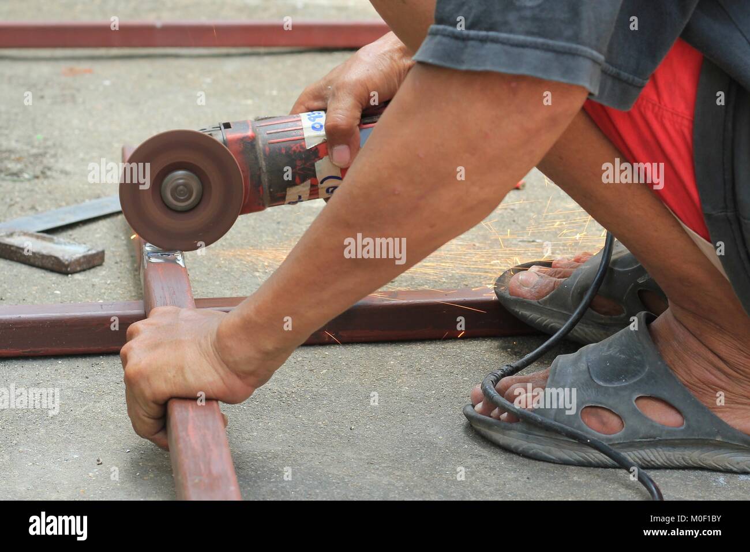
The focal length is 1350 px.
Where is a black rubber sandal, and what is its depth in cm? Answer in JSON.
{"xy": [574, 291], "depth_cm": 118.7}
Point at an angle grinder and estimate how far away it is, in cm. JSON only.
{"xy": [227, 176], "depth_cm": 115.9}
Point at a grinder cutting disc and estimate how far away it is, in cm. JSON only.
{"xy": [183, 190], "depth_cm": 116.5}
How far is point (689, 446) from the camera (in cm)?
102.7
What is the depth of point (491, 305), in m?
1.231
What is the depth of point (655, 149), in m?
0.939
